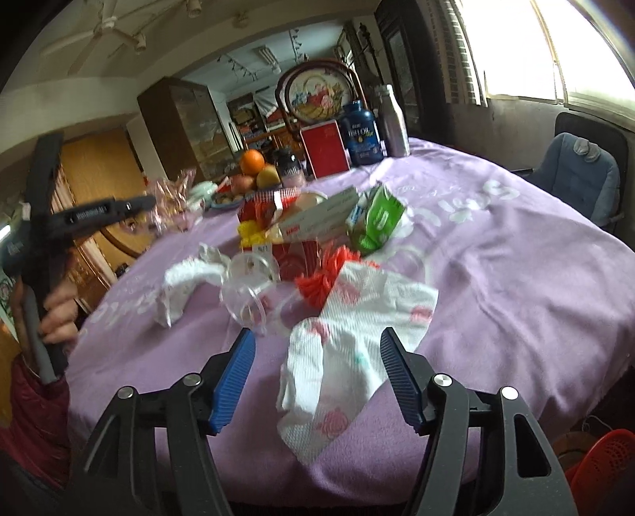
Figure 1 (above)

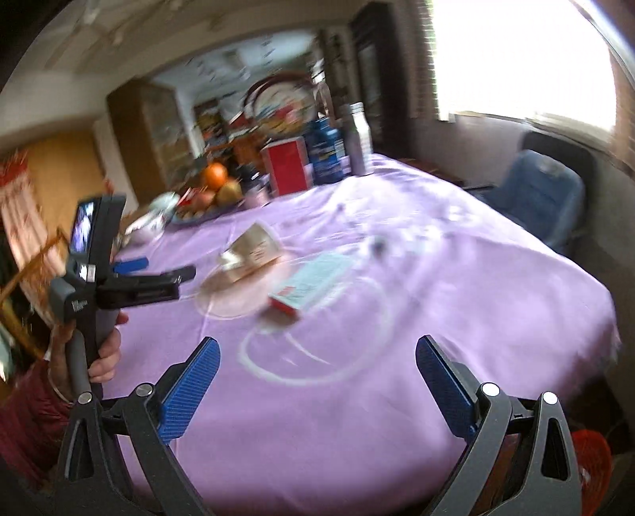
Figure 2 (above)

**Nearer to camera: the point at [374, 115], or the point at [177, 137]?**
The point at [374, 115]

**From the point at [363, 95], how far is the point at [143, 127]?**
About 214.1 cm

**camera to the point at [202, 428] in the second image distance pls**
About 15.4 cm

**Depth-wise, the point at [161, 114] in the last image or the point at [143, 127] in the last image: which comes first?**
The point at [143, 127] in the last image

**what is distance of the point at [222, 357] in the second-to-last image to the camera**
About 8.9 cm

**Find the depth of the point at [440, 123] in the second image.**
About 123.2 cm

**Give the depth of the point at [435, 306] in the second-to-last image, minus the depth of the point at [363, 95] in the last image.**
-157.7 cm

